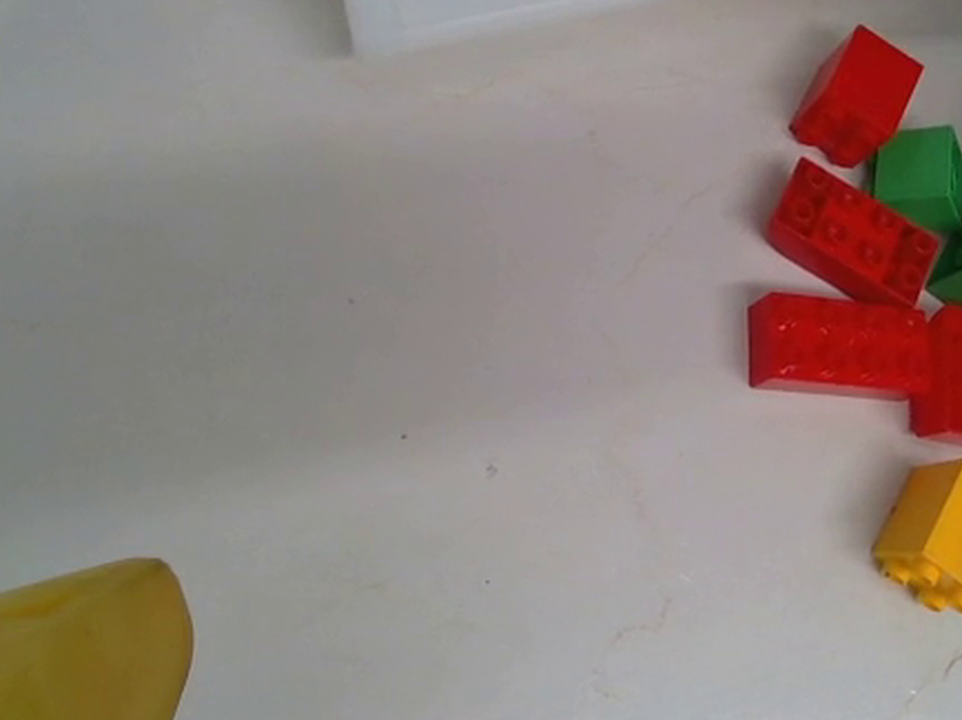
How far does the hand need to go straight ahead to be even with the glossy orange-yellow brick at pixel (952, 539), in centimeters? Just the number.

15.2

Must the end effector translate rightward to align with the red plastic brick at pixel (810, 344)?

Yes

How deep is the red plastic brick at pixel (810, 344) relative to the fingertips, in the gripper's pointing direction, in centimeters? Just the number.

19.7

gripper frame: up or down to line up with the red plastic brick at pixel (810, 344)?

down

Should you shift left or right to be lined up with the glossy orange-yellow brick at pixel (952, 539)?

right

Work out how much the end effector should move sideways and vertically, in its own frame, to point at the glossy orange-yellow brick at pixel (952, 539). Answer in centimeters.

11.1 to the right, 12.9 down

